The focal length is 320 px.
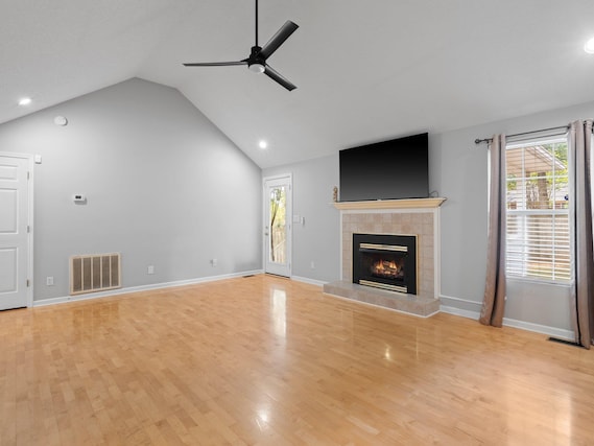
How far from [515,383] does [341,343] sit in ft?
4.92

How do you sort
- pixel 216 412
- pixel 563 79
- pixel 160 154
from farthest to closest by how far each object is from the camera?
pixel 160 154
pixel 563 79
pixel 216 412

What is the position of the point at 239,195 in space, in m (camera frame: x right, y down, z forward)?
(-1.30, -0.61, 7.21)

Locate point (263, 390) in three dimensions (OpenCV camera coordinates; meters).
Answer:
(-0.26, 1.29, 2.49)

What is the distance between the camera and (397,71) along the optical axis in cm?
393

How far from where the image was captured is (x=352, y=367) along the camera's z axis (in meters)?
2.90

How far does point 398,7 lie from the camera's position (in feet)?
10.5

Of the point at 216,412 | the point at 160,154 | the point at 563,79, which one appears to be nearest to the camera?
the point at 216,412

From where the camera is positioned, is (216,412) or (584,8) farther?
(584,8)

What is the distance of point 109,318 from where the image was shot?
4245 mm

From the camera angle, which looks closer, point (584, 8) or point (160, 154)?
point (584, 8)

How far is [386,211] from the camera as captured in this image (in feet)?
17.5

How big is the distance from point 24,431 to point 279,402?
1608 millimetres

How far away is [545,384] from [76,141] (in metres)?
6.56

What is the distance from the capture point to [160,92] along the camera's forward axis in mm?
5951

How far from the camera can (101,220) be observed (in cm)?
530

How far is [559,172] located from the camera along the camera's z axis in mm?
3815

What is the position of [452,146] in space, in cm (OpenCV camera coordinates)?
(214, -105, 455)

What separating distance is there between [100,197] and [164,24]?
3.01 m

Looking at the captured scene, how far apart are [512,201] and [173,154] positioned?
18.2ft

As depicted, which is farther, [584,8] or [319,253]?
[319,253]

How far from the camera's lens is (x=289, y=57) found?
4265mm

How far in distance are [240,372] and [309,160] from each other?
4642 millimetres
